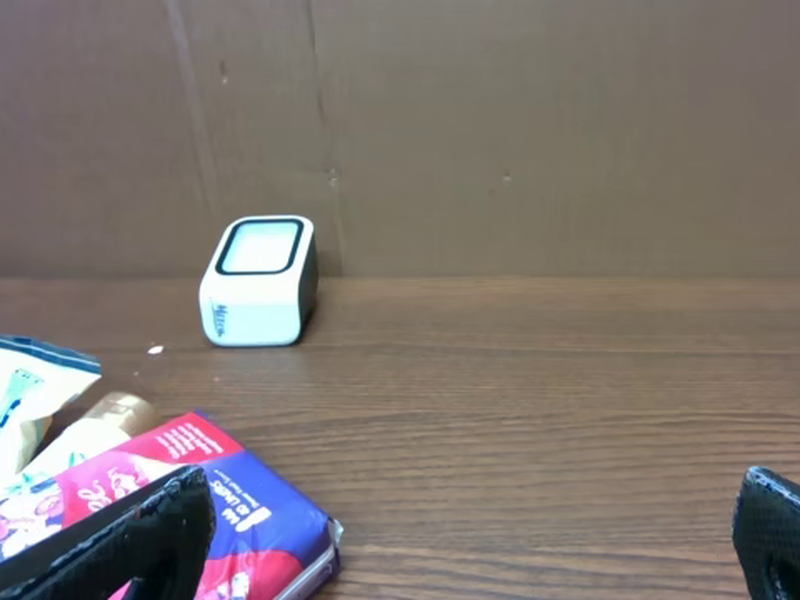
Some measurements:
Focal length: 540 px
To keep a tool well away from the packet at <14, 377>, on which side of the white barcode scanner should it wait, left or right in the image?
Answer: Right
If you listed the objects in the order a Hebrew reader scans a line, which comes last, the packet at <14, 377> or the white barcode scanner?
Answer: The packet
